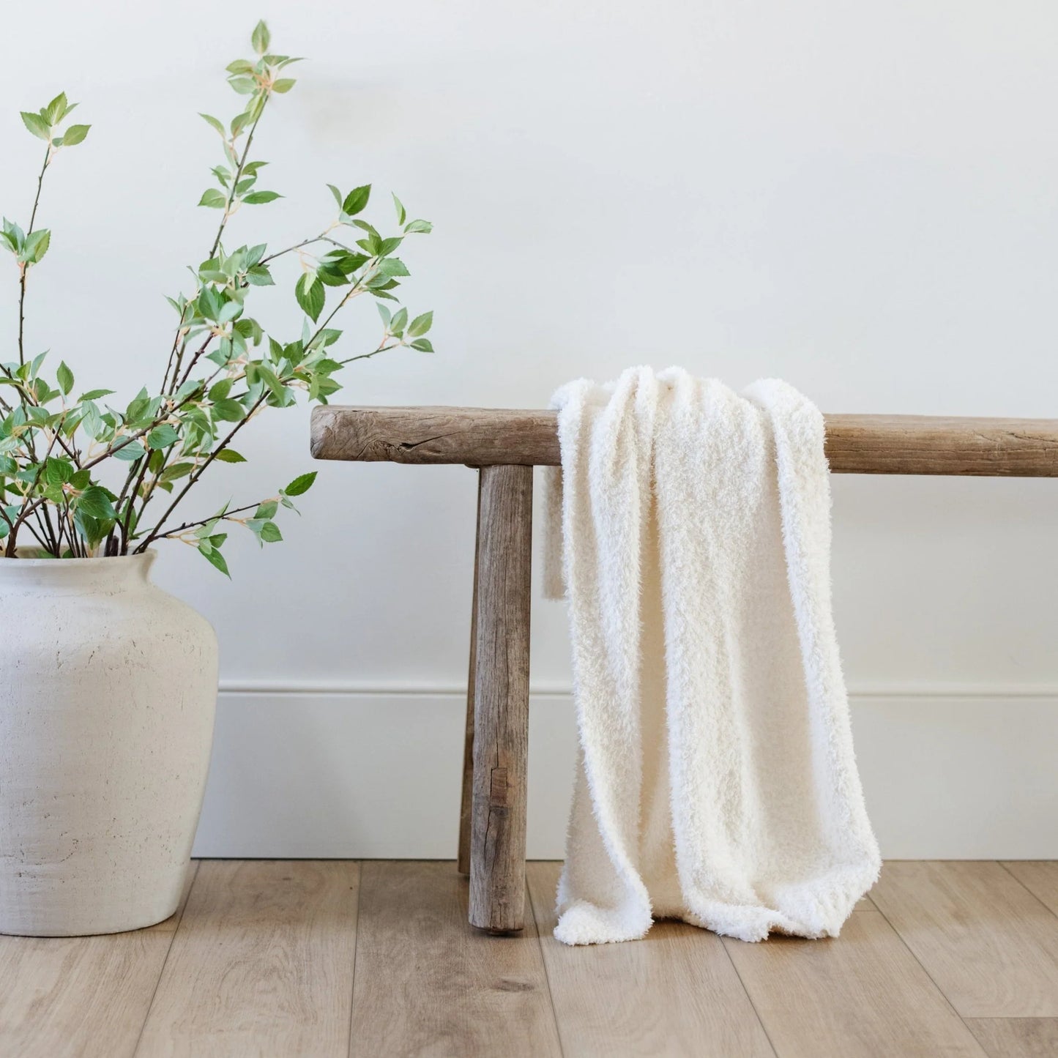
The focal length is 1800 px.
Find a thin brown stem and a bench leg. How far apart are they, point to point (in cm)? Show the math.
Thin brown stem: at (26, 266), depth ≈ 170.4 cm
Bench leg: at (501, 701), depth ≈ 164.3 cm
Gap across the image ≈ 60.6 cm
Depth gap = 170.4 − 164.3 = 6.1 cm
Distance = √(gap across the image² + depth gap²) = √(60.6² + 6.1²) = 60.9 cm
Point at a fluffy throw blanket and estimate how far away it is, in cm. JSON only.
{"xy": [701, 663], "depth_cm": 166.5}
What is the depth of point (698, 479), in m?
1.651
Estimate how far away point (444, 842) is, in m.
1.894
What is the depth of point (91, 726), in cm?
160.0
